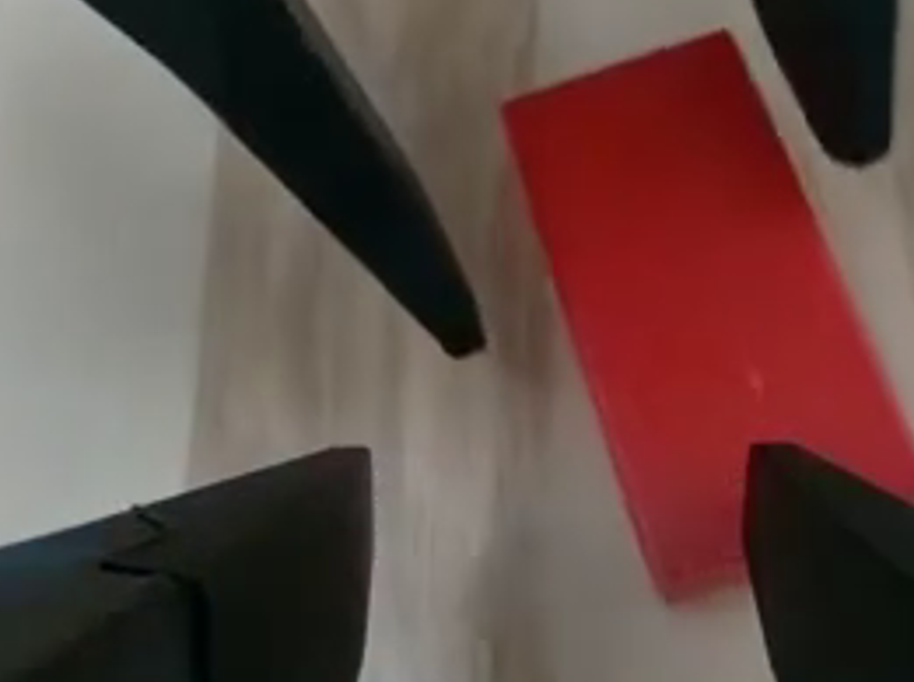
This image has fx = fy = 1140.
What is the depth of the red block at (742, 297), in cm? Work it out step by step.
Actual size: about 2.9 cm
Endpoints: (579, 357), (836, 263)
Size in pixels = sqrt((836 - 579)^2 + (357 - 263)^2) = 274 px
Distance from the camera = focal length * actual size / size in pixels = 1140 * 2.9 / 274 = 12.1 cm
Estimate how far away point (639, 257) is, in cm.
12.6
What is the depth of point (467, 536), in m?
0.137
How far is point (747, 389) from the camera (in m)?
0.117
